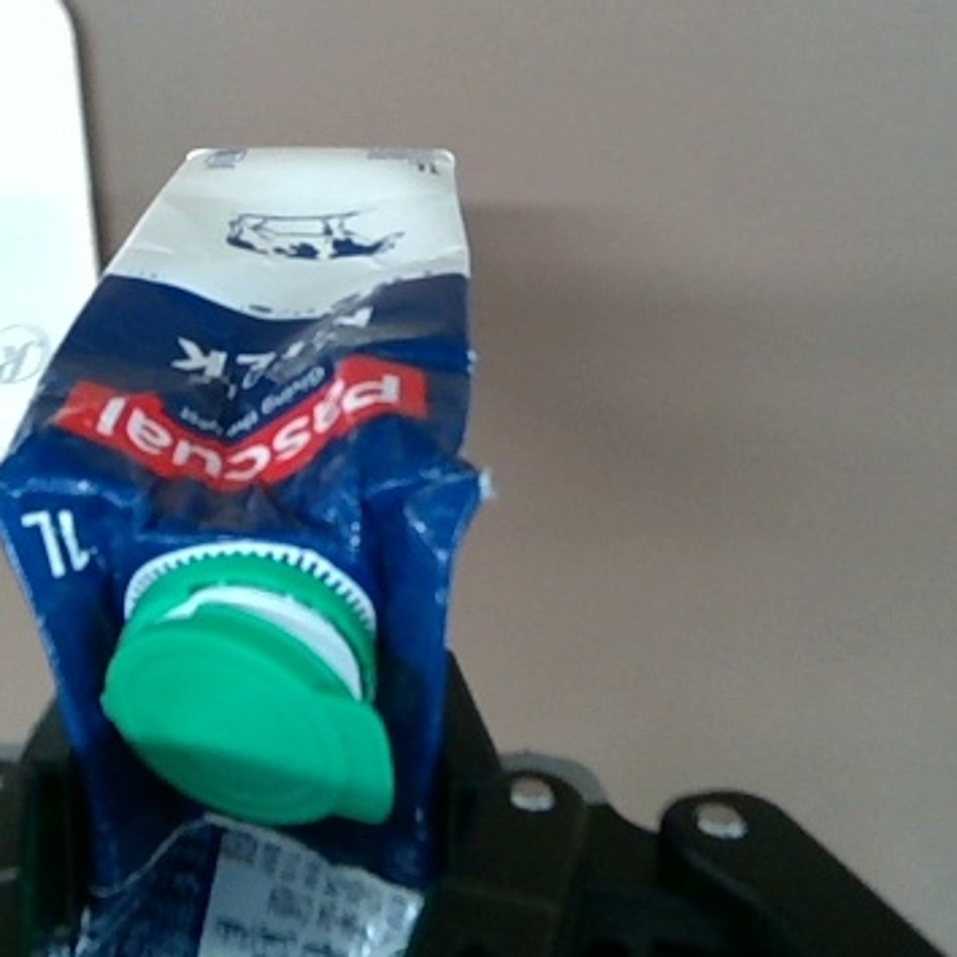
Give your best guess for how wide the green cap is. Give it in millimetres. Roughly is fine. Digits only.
30
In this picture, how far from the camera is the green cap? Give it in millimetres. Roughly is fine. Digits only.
113
